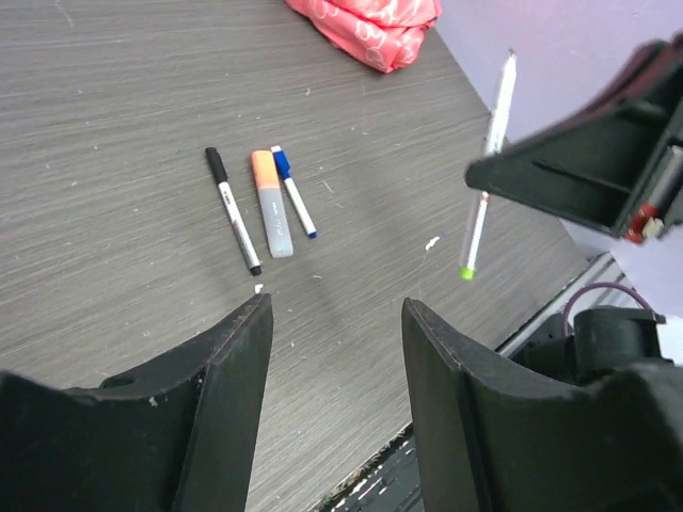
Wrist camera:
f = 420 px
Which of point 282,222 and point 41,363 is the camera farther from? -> point 282,222
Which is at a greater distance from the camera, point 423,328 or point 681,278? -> point 681,278
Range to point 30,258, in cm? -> 32.5
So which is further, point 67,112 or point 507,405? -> point 67,112
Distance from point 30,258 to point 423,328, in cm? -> 34.2
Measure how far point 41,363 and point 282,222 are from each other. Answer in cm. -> 23.0
